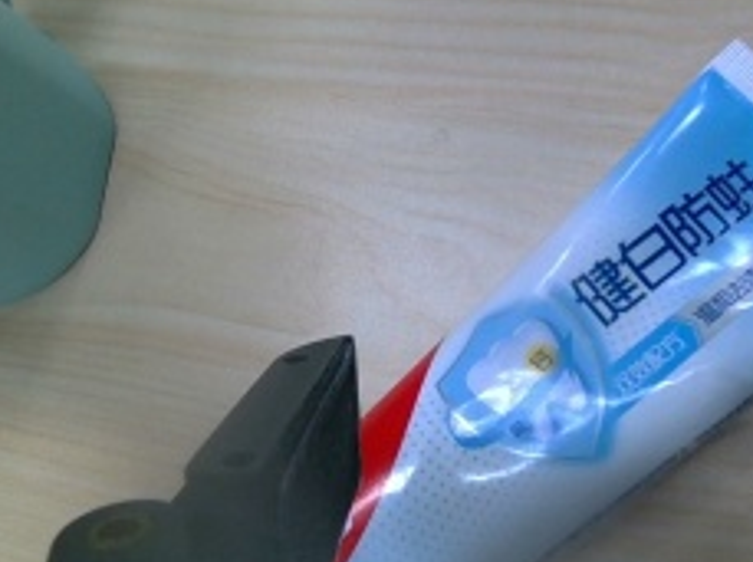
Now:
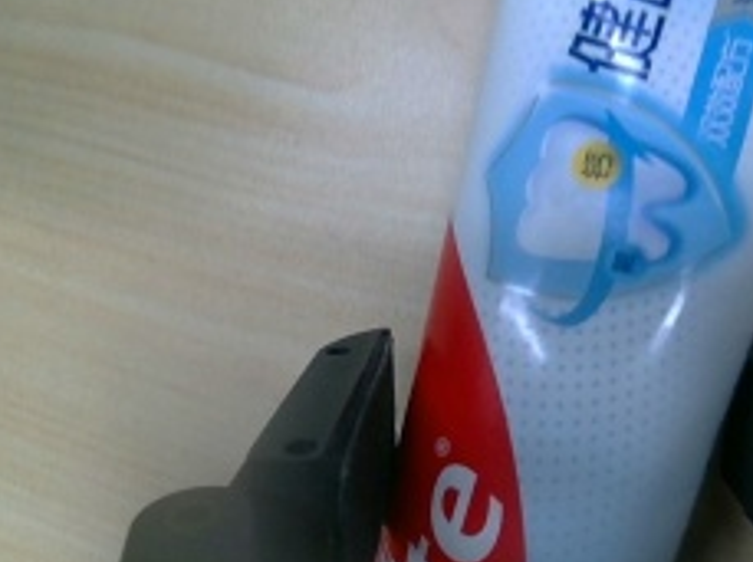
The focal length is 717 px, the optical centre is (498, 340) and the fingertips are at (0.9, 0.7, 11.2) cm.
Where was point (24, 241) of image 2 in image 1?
[90, 462]
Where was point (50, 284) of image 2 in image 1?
[107, 493]
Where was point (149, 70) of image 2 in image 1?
[182, 331]
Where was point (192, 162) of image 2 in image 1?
[211, 394]
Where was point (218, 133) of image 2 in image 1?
[227, 371]
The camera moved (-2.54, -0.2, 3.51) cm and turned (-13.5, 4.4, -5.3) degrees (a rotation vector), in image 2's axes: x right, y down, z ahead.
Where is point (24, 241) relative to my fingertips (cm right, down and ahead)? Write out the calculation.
Match in image 1: (90, 462)
Lens distortion: small
Corrected for the turn = (90, 462) rotated by (13.5, -4.4, 5.3) degrees = (14, 251)
Shift in x = 14 − 24 = -10 px
Pixels from centre = 14 − 498 = -484 px
Depth = (focal length × move right − pixels from centre × move ahead) / shift = (717 × (-2.54) − (-484) × 3.51) / (-10) = (-1821.18 − (-1698.84)) / (-10) = -122.34 / (-10) = 12.2 cm
Right of the camera = (x − centre x) × depth / focal length = (24 − 498) × 12.2 / 717 = -8.1 cm
Down from the camera = (y − centre y) × depth / focal length = (241 − 340) × 12.2 / 717 = -1.7 cm
From the fingertips = (right, down, depth) − fingertips = (-8.1, -1.7, 12.2) − (0.9, 0.7, 11.2) = (-9.0, -2.4, 1.0) cm
Between the fingers? no
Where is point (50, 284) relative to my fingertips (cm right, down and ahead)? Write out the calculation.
Match in image 1: (107, 493)
Lens distortion: small
Corrected for the turn = (107, 493) rotated by (13.5, -4.4, 5.3) degrees = (34, 285)
Shift in x = 34 − 50 = -16 px
Pixels from centre = 34 − 498 = -464 px
Depth = (focal length × move right − pixels from centre × move ahead) / shift = (717 × (-2.54) − (-464) × 3.51) / (-16) = (-1821.18 − (-1628.64)) / (-16) = -192.54 / (-16) = 12.0 cm
Right of the camera = (x − centre x) × depth / focal length = (50 − 498) × 12.0 / 717 = -7.5 cm
Down from the camera = (y − centre y) × depth / focal length = (284 − 340) × 12.0 / 717 = -0.9 cm
From the fingertips = (right, down, depth) − fingertips = (-7.5, -0.9, 12.0) − (0.9, 0.7, 11.2) = (-8.4, -1.6, 0.8) cm
Between the fingers? no
